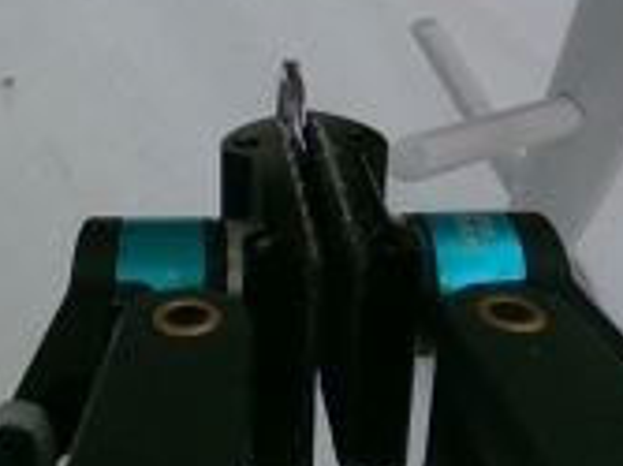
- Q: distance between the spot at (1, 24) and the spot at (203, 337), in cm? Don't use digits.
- thirty-three centimetres
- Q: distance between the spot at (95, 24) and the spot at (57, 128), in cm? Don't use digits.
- six centimetres
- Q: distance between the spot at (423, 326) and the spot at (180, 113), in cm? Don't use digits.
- twenty-six centimetres
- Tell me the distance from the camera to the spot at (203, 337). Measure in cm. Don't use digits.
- seven centimetres
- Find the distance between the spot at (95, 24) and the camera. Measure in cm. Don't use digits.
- thirty-five centimetres
